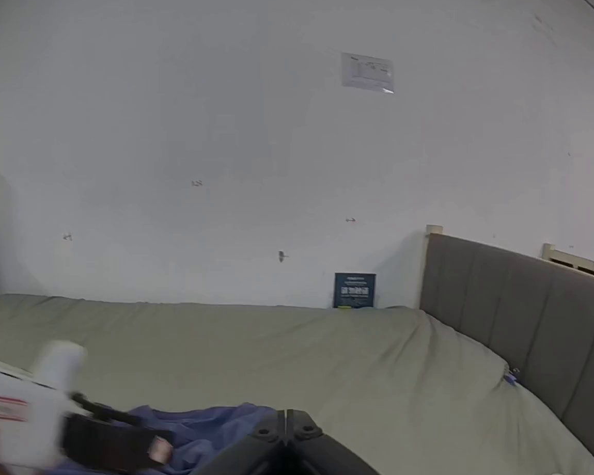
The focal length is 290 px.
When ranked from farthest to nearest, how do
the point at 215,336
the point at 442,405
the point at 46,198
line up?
the point at 46,198, the point at 215,336, the point at 442,405

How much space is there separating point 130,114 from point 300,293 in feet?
3.470

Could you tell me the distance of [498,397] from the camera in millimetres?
463

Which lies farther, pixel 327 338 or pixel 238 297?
pixel 238 297

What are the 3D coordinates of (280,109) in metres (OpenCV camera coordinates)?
(-0.060, -0.516, 1.120)

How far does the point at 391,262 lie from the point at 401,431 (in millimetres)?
854

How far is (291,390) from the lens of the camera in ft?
1.776

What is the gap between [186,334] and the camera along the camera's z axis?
2.588 feet

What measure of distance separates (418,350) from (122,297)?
1182 millimetres

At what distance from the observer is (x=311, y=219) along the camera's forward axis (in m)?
1.171

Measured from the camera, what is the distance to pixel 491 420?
1.333 ft

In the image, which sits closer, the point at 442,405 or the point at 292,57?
the point at 442,405

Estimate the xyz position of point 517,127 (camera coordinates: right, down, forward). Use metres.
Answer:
(1.111, -0.610, 1.176)

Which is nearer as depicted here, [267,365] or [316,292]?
[267,365]

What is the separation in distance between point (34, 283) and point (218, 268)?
3.318ft

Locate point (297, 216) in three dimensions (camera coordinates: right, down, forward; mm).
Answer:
(3, -84, 1165)

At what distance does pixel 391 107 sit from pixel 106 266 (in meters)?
1.398

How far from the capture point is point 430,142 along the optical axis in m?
1.170

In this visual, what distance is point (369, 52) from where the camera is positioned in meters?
1.119

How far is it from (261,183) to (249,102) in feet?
1.109

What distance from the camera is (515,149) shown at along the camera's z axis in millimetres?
1189

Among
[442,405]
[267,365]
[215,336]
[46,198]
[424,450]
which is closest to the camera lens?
[424,450]

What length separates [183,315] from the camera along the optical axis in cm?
94.2
